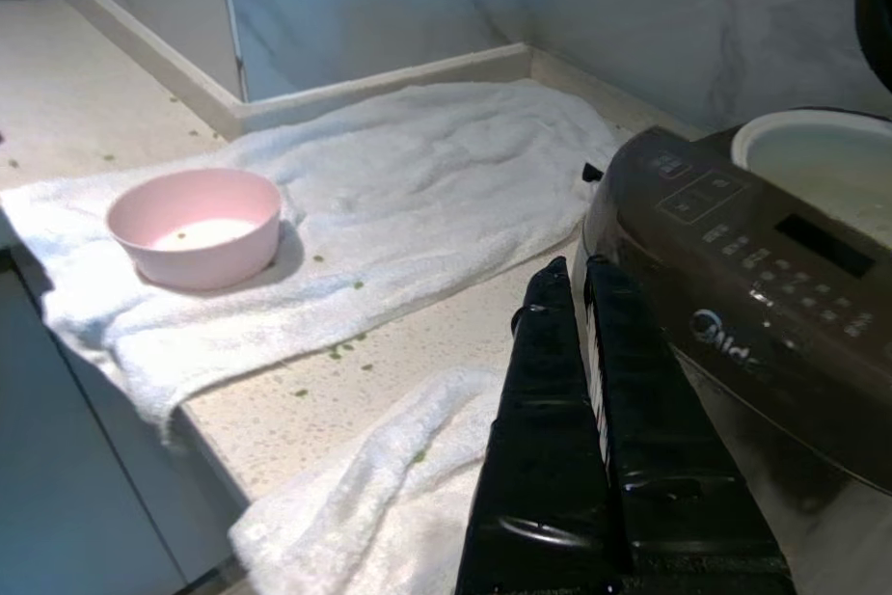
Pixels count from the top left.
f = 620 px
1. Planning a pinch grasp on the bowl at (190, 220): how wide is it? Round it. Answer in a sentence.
The bowl at (190, 220) measures 5 in across.
